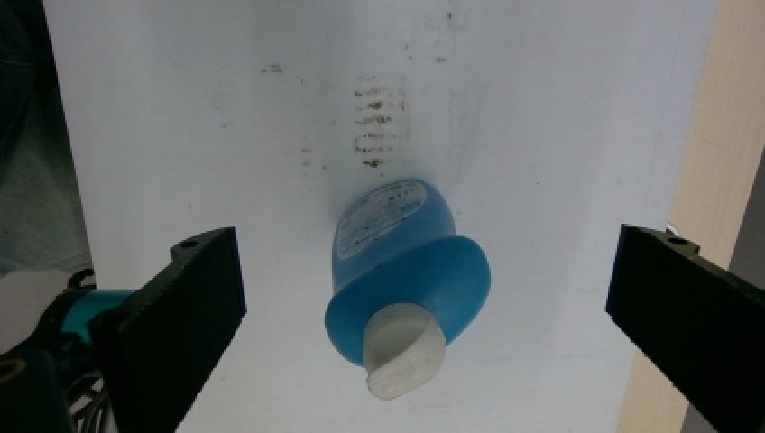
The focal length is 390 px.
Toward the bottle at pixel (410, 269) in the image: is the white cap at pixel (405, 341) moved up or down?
up
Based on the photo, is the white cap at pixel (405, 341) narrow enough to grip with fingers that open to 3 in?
yes
